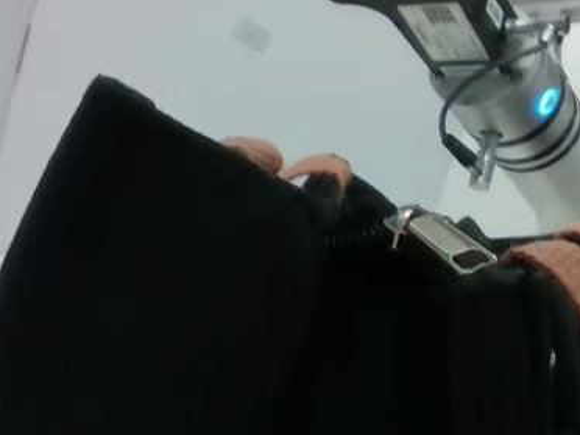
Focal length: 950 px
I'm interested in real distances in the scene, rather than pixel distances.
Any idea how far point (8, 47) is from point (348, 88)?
30.7 cm
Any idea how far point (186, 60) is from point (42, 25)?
13.7 cm
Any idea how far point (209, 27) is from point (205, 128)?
8.9 cm
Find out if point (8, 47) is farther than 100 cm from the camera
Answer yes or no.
no
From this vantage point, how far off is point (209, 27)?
85.9 cm
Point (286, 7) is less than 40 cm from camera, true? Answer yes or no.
no
